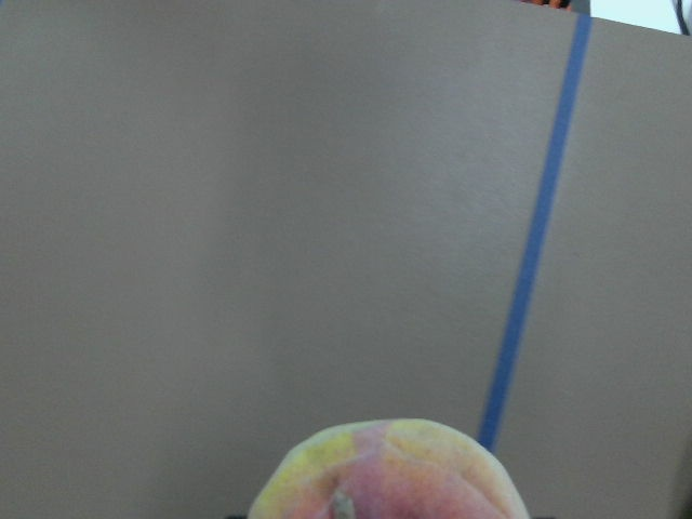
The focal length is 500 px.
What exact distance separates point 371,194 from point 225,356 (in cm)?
13.0

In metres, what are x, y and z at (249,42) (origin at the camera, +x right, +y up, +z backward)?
(-0.066, 0.147, -0.340)

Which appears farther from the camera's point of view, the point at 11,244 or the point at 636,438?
the point at 11,244

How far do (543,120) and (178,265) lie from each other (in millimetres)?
247

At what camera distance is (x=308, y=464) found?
0.17m

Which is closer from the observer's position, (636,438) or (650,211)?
(636,438)

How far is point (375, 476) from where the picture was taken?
0.16 m

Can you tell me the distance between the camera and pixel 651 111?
324 mm

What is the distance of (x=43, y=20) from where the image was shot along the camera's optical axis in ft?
1.14

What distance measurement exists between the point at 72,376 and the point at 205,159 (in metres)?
0.15

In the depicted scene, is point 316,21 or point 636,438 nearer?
point 636,438

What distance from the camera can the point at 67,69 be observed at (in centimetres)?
33.6

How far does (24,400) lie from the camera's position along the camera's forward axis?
0.912 feet

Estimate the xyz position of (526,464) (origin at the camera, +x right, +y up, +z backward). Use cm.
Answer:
(9.6, -11.1, -26.7)

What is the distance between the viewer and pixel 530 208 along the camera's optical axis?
0.31 m

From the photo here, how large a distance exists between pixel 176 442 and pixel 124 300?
87 mm

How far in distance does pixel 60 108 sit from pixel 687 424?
425mm

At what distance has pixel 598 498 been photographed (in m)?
0.26

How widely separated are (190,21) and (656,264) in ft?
1.12

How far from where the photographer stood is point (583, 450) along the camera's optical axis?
0.27 metres

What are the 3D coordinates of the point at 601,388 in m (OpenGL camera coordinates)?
(0.143, -0.073, -0.279)

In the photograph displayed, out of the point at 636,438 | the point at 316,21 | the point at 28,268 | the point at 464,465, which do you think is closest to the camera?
the point at 464,465

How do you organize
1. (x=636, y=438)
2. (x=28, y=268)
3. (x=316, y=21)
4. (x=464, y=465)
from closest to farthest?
(x=464, y=465), (x=636, y=438), (x=28, y=268), (x=316, y=21)
